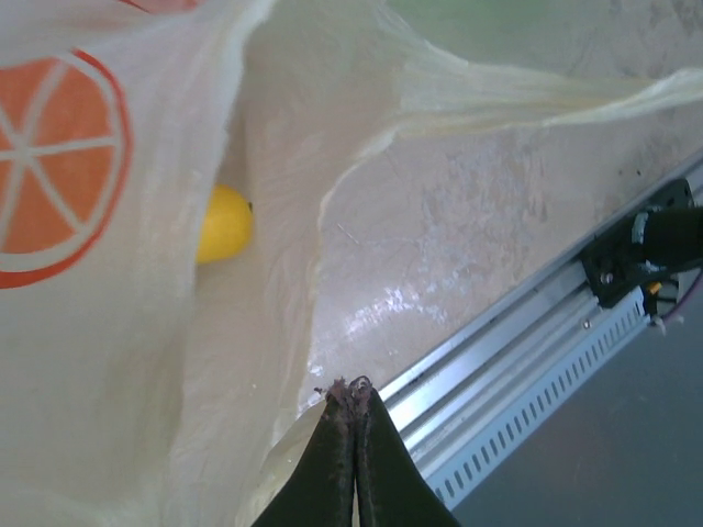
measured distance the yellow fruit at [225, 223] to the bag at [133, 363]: 10.2 cm
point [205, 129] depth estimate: 27.1 cm
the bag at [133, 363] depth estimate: 25.1 cm
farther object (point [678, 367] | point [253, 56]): point [678, 367]
